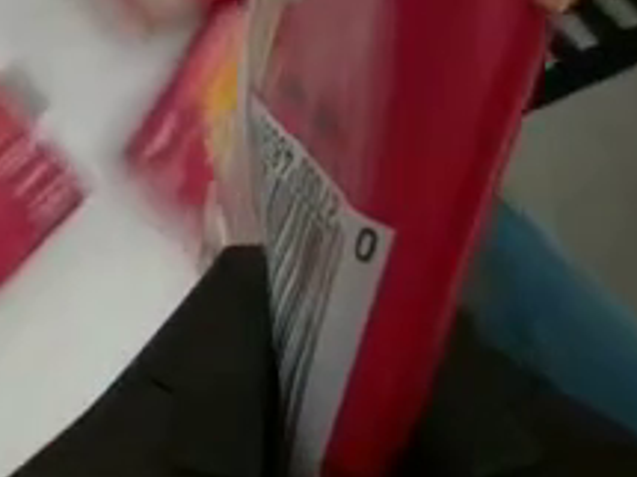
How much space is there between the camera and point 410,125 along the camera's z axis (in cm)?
6.4

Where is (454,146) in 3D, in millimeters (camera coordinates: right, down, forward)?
(9, -6, 63)

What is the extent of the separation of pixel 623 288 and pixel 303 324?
2075 mm

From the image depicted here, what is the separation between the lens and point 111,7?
0.42 metres

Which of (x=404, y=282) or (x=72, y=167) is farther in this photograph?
(x=72, y=167)

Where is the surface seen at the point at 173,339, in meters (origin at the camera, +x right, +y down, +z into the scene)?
(-0.012, 0.008, 0.080)

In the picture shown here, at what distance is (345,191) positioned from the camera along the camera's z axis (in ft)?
0.23

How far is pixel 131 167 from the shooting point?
39.3cm

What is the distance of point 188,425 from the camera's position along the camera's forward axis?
0.217 feet

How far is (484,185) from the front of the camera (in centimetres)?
6.5

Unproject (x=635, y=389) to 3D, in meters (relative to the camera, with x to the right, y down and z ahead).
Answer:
(0.256, 0.121, 0.845)

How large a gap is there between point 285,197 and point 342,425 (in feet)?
0.07

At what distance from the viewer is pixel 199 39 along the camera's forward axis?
445mm

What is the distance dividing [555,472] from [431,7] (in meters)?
0.03

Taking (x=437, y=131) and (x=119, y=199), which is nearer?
(x=437, y=131)

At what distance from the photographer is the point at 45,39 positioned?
0.40 meters

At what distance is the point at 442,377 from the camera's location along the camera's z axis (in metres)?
0.07

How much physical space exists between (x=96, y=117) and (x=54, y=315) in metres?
0.09
